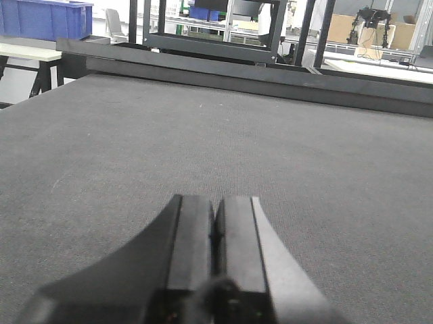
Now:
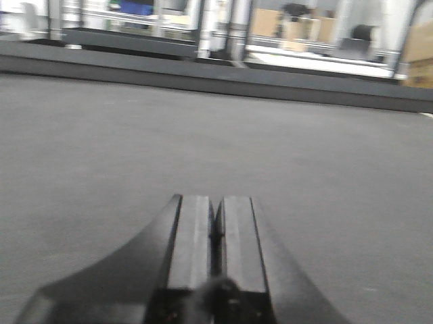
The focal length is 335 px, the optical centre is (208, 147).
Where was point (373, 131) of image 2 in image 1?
out of view
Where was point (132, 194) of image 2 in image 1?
[243, 196]
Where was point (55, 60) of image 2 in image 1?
[150, 64]
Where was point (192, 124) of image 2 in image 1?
[283, 131]
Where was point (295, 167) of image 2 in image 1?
[401, 182]
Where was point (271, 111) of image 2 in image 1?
[361, 121]
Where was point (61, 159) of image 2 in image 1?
[171, 158]
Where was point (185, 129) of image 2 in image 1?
[277, 135]
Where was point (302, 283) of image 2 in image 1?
on the gripper
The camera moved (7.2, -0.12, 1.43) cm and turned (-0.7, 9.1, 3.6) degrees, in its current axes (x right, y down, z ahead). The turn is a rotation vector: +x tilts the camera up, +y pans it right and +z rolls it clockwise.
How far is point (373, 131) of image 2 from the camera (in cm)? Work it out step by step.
Same point in image 1: out of view, so can't triangulate
Depth by eye ≈ 82.3 cm
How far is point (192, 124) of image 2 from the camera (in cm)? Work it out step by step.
Same point in image 1: (283, 131)
Lens distortion: small
Corrected for the turn = (283, 131) rotated by (0.7, -9.1, -3.6) degrees = (227, 124)
Shift in x = 227 − 192 = 35 px
Pixels from centre = 227 − 208 = 19 px
Depth = (focal length × move right − pixels from centre × move ahead) / shift = (335 × 7.2 − 19 × 1.43) / 35 = (2412 − 27.17) / 35 = 2384.83 / 35 = 68.1 cm
